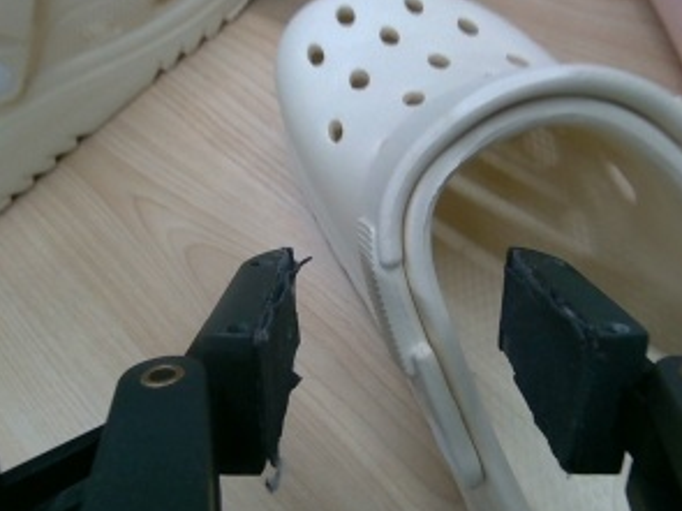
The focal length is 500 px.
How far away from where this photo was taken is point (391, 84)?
16.1 centimetres

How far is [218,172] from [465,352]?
0.482 feet

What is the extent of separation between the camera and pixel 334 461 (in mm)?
181

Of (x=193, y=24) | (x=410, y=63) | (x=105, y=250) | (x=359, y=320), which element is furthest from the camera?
(x=193, y=24)

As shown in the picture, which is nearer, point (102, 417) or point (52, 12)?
point (102, 417)

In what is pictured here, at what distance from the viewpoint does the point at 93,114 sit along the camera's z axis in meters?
0.276

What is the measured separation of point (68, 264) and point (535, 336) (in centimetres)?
23.5

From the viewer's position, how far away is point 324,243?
218 mm

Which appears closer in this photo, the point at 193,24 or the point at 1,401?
the point at 1,401

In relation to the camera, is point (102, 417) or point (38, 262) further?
point (38, 262)

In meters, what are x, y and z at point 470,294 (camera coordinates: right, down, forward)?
(0.050, 0.015, 0.193)

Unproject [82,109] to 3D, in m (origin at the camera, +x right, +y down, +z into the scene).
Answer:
(-0.137, -0.077, 0.270)

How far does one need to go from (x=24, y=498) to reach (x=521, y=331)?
0.261 ft

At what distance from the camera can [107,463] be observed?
0.055 meters

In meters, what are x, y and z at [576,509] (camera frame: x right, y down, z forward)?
(0.075, 0.081, 0.155)

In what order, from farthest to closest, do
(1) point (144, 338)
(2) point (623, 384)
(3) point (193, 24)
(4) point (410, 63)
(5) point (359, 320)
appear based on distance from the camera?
(3) point (193, 24), (1) point (144, 338), (5) point (359, 320), (4) point (410, 63), (2) point (623, 384)

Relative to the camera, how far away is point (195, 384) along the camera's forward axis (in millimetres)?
67

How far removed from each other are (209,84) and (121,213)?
8.5 centimetres

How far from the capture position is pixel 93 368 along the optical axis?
22.3 cm

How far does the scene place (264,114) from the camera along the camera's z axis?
258mm

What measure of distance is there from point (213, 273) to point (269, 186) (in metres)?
0.049

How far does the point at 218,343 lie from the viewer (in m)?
0.072

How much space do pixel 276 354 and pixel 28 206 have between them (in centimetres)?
25.3
